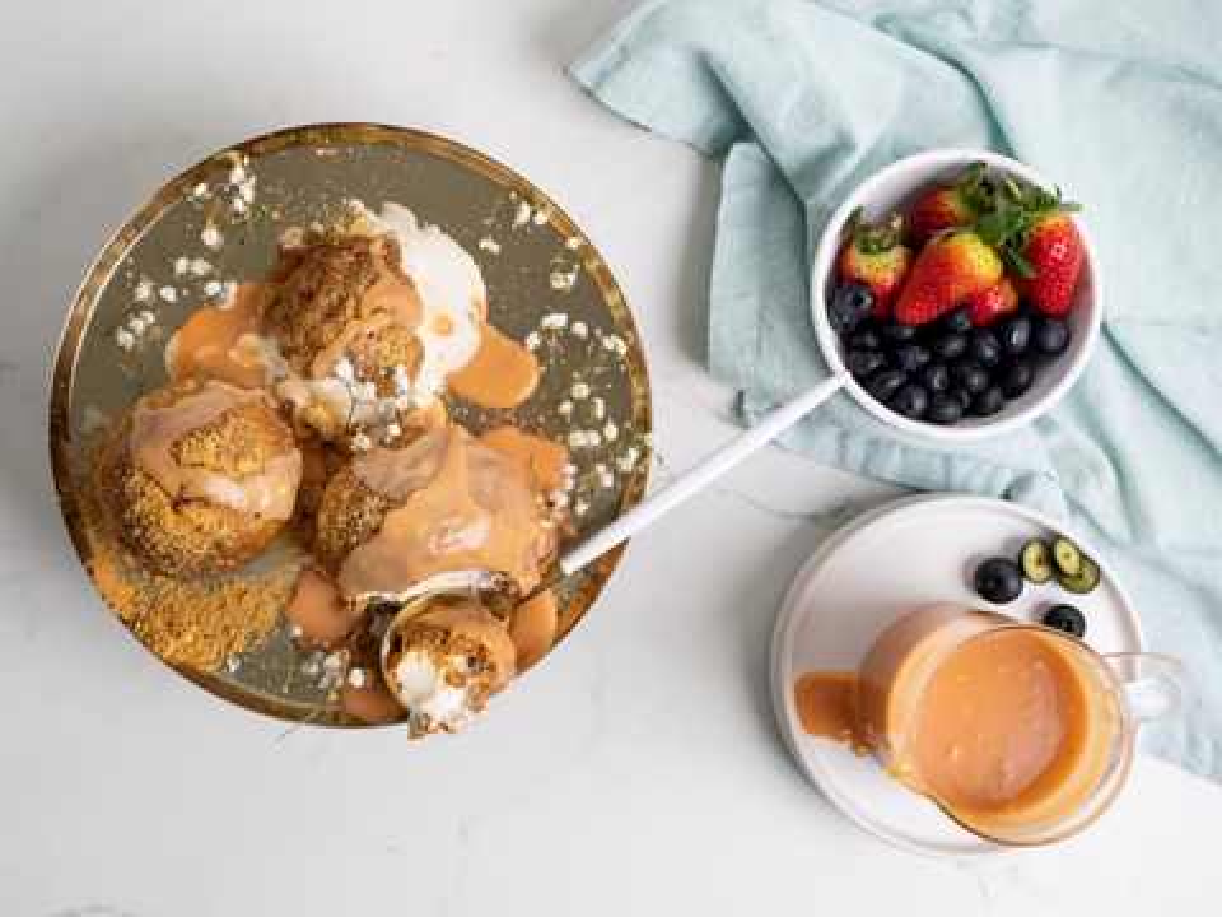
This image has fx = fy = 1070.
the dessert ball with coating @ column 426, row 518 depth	13.3 inches
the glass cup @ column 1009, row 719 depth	14.0 inches
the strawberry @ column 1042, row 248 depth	14.7 inches
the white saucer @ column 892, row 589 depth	15.8 inches
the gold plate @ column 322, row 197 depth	14.6 inches
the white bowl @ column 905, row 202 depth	15.7 inches
